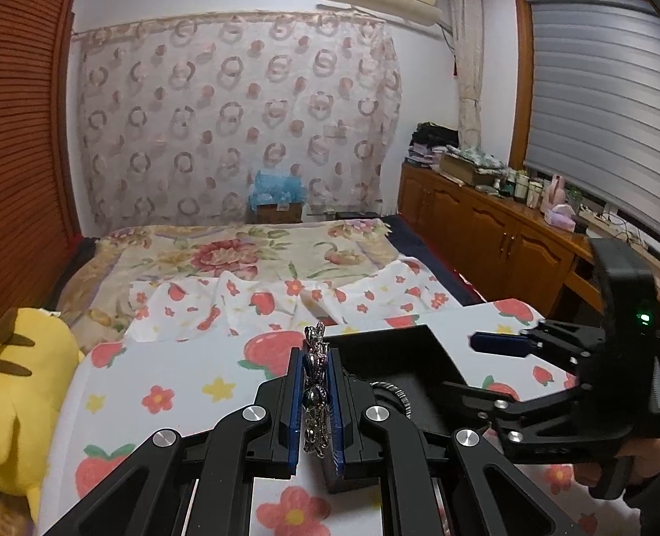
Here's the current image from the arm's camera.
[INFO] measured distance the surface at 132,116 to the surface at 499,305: 2.14 meters
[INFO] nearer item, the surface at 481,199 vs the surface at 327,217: the surface at 481,199
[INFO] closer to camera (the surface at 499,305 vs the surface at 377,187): the surface at 499,305
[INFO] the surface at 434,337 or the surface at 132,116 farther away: the surface at 132,116
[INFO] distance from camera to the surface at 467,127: 1.79 meters
